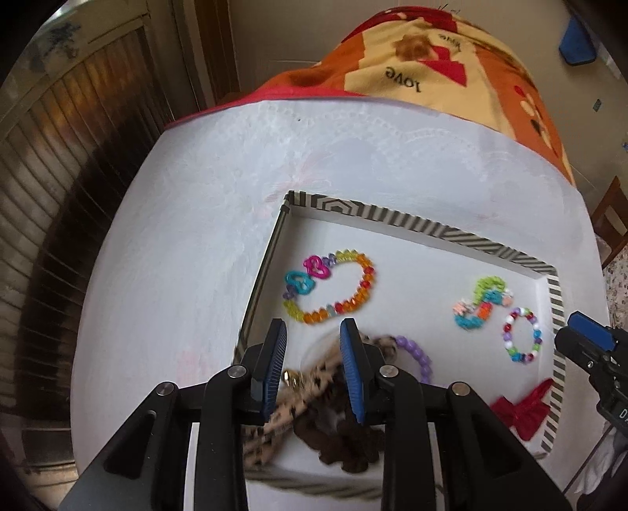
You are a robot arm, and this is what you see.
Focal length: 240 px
Under 9 cm from the camera, the leopard-print scrunchie at 298,397?
No.
Give me the range from the camera to the dark brown scrunchie at 341,440.
12.9 cm.
ok so the striped-rim tray at 392,219 and the spot at 384,339, which one is further away from the camera in this shot
The striped-rim tray at 392,219.
Tell me if the spot at 195,347 is nearer to the camera than 8.1 cm.
No.
Does the spot at 411,351 appear deeper in the image than the spot at 337,276?
No.
Find the distance between the spot at 301,101 and the camera.
23.0 cm.
Estimate the distance that separates the dark brown scrunchie at 341,440 and the spot at 384,339.
7.6 cm.
whats closer to the camera the spot at 512,217 or the spot at 273,57
The spot at 512,217.
